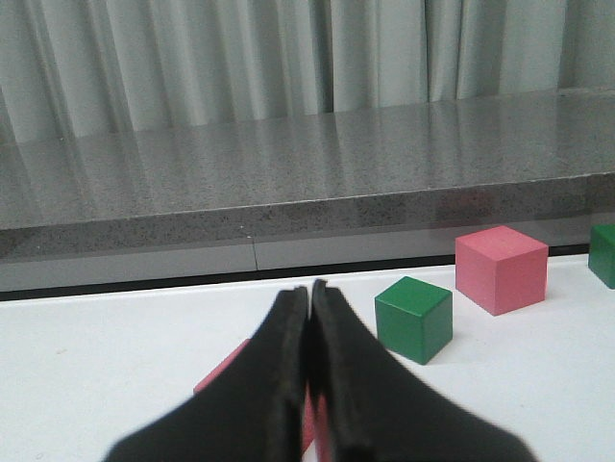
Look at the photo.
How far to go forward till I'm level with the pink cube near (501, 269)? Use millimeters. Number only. 286
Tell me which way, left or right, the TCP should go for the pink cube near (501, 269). right
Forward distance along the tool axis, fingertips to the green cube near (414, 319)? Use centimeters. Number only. 23.0
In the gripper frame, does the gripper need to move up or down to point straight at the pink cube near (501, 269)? down
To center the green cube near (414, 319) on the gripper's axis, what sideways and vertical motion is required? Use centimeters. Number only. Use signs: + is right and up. [9.0, -14.4]
